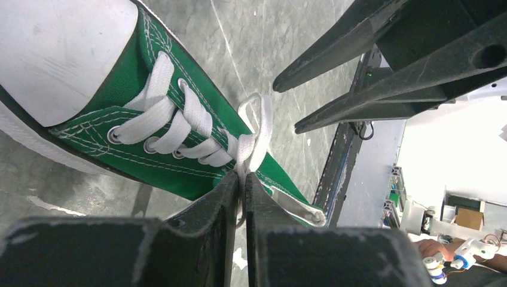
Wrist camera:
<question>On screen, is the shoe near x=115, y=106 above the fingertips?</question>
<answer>yes</answer>
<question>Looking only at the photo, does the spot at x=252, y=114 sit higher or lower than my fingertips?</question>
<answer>higher</answer>
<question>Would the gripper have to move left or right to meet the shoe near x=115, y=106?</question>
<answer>left</answer>
